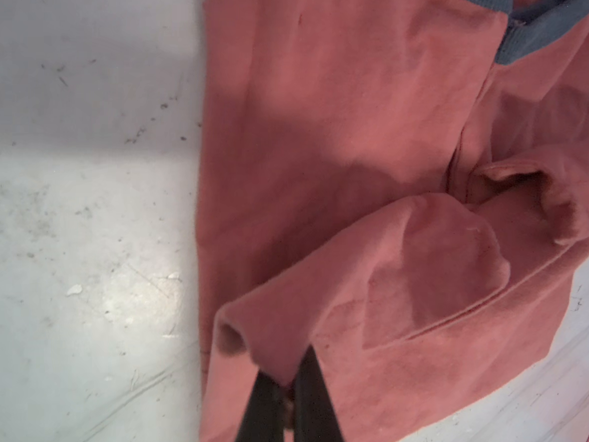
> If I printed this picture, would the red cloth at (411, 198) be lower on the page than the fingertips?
no
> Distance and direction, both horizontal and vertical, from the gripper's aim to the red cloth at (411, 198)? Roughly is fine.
right: 5 cm and up: 1 cm
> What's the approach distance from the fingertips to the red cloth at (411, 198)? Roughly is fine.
7 cm
